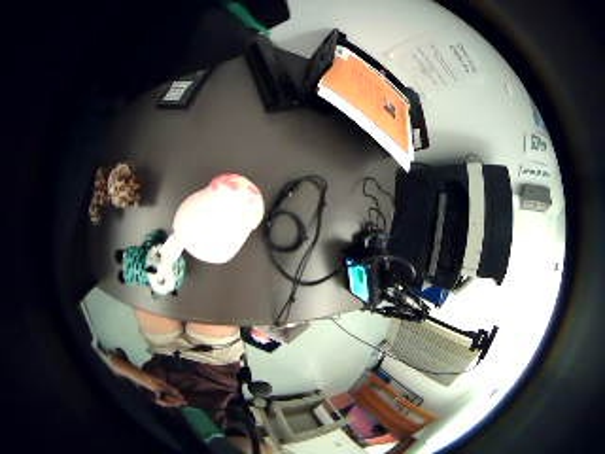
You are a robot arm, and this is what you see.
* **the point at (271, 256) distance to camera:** 26.6 cm
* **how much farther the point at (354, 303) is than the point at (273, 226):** 11.1 cm
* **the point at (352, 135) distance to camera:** 35.5 cm
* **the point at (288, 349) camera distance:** 113.4 cm
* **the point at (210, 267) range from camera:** 23.5 cm
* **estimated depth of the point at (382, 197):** 41.5 cm
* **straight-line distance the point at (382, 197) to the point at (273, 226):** 34.3 cm
